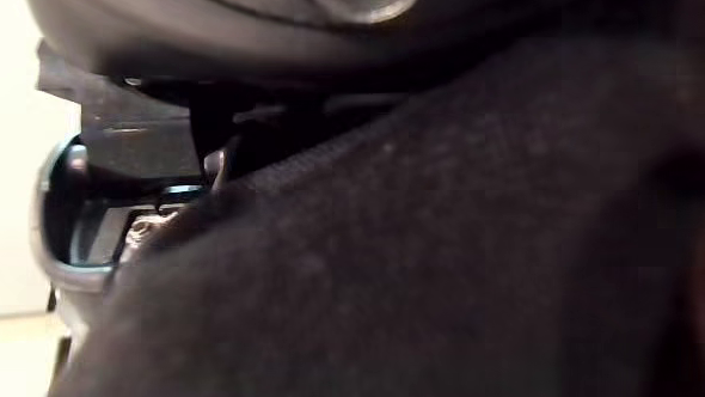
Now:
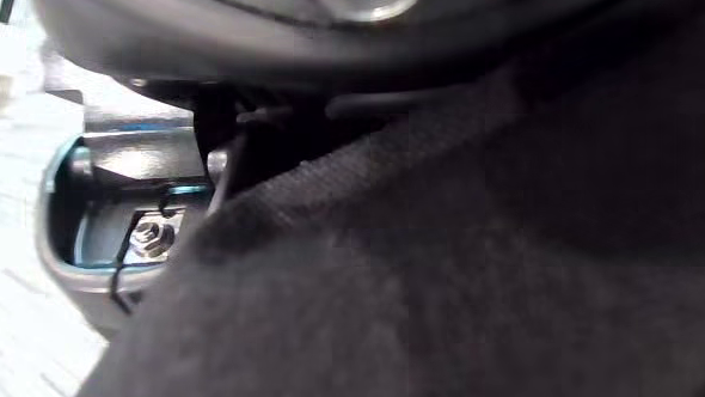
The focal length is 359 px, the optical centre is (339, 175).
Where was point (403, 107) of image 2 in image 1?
on the gripper
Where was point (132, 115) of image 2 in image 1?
moved
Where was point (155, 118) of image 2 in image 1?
moved
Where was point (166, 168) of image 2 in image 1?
moved
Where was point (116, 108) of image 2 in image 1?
moved
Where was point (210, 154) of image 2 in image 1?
moved
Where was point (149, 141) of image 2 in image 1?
moved
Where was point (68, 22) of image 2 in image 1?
on the gripper
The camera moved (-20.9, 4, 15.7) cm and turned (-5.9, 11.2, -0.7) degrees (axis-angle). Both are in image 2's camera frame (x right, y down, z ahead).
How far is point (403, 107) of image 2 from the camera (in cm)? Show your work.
Same point in image 1: it moves with the camera, so can't triangulate
Depth ≈ 6.5 cm
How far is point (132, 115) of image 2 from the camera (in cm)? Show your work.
Same point in image 1: it moved, so can't triangulate
Depth ≈ 7.2 cm
